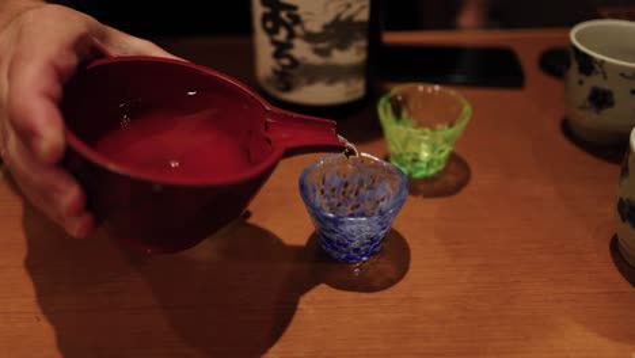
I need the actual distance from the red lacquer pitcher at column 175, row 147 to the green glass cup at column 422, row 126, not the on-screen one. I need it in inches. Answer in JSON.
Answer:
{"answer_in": 7.6}
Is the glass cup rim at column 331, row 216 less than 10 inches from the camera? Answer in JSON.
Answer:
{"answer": false}
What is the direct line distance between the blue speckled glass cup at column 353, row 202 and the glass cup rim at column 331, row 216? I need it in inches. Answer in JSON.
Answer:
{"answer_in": 1.6}
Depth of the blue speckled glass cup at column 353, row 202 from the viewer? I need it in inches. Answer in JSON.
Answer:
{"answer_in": 22.8}
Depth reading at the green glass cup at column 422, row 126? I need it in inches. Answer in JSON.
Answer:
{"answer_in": 26.0}
